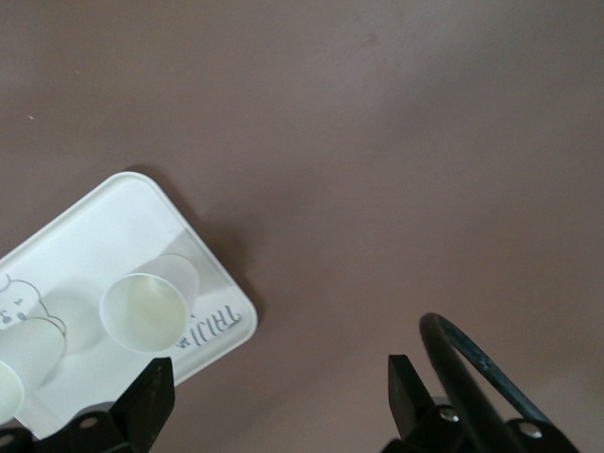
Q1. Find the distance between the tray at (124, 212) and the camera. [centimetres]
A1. 37.0 centimetres

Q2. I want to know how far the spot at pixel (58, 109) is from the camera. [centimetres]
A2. 34.6 centimetres

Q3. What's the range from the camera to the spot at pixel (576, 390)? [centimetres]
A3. 44.7 centimetres

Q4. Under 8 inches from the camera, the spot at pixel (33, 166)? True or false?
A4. False

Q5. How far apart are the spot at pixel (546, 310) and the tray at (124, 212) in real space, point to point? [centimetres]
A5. 47.9 centimetres

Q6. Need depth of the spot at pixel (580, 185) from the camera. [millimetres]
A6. 382 millimetres

